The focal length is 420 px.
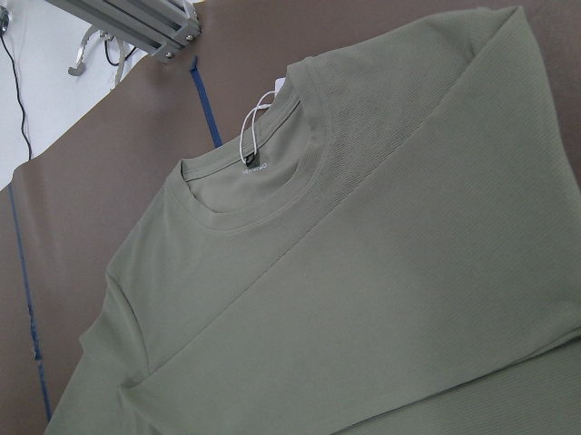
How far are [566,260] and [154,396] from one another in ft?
1.360

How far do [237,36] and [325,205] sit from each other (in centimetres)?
21.7

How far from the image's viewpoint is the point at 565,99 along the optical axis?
0.295 meters

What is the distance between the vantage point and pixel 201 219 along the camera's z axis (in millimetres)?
453

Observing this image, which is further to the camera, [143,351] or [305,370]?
[143,351]

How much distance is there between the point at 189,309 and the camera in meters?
0.448

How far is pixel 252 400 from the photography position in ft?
1.302

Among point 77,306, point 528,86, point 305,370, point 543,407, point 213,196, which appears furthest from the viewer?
point 77,306

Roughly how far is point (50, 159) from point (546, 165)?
0.619 meters

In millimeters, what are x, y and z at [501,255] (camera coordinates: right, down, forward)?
(152, 28, 304)

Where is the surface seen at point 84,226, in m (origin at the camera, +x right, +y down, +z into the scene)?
(-0.274, 0.013, 0.556)

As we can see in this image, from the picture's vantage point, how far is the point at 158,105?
50.5cm

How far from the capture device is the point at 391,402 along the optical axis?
0.333m

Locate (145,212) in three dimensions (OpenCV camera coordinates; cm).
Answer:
(-17.3, -0.4, 49.9)

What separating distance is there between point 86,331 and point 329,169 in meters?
0.382

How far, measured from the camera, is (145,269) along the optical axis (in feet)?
1.604

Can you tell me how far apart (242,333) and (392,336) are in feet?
0.489

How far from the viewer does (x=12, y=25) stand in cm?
92.9

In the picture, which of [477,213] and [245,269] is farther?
[245,269]

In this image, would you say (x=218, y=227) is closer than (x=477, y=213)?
No

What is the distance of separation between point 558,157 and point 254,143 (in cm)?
26.3

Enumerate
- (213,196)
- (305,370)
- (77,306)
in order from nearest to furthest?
(305,370) → (213,196) → (77,306)

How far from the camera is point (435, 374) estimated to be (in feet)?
1.044
